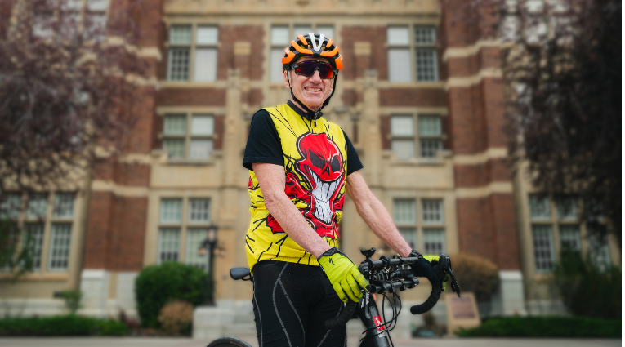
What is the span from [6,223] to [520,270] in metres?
17.4

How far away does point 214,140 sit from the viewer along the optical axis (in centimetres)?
1989

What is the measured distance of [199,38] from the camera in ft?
68.9

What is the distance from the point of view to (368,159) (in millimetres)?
18297

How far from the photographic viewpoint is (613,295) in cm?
1545

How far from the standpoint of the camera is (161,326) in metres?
15.9

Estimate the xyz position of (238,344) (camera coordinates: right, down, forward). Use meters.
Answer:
(-0.41, 0.95, 2.74)

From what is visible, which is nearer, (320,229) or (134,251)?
(320,229)

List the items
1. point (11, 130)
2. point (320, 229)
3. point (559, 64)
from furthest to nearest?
point (559, 64)
point (11, 130)
point (320, 229)

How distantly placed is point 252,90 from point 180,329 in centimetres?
980

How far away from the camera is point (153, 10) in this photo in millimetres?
20172

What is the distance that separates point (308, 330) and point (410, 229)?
17.0m

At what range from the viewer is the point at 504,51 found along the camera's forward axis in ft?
45.3

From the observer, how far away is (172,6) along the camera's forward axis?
20938mm

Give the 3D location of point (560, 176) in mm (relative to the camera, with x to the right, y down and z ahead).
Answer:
(6326, 84, 12602)

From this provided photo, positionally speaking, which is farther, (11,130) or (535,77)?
(535,77)

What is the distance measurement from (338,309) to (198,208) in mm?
16984

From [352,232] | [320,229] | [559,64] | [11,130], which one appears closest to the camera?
[320,229]

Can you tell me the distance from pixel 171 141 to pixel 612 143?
606 inches

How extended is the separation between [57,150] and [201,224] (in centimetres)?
774

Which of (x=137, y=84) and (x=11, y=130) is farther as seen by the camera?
(x=137, y=84)

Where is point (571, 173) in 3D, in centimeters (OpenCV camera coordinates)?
(665, 0, 1266)

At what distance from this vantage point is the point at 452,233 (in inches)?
736
